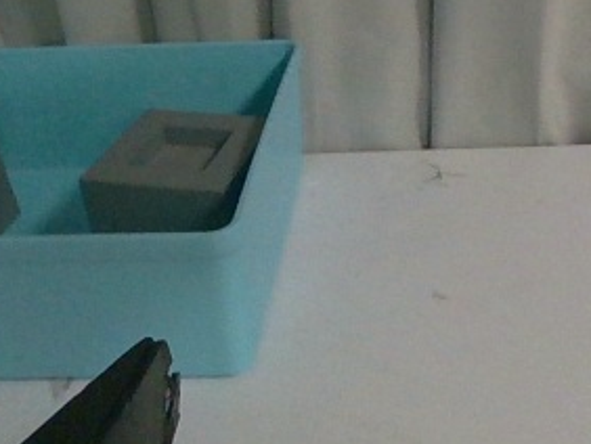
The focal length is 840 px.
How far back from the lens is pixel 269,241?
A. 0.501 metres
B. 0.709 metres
A

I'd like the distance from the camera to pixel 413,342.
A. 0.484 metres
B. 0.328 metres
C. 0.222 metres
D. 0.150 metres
A

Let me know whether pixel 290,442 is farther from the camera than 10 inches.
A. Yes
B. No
A

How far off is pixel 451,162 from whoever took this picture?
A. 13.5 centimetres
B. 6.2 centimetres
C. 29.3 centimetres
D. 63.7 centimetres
D

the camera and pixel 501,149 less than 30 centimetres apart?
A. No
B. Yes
A

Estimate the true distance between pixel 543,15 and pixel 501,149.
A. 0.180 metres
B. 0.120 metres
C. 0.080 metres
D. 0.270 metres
B

